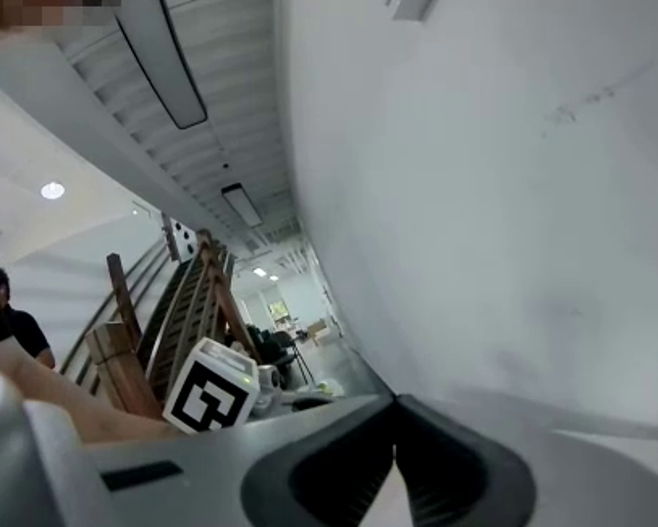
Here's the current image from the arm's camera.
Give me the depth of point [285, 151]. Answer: 2.38 m
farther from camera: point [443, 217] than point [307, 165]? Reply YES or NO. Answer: NO
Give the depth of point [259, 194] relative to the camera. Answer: 3.28 m
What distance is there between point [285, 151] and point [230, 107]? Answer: 0.76 m
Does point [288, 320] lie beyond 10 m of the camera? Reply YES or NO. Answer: NO
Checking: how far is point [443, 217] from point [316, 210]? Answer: 1.47 m
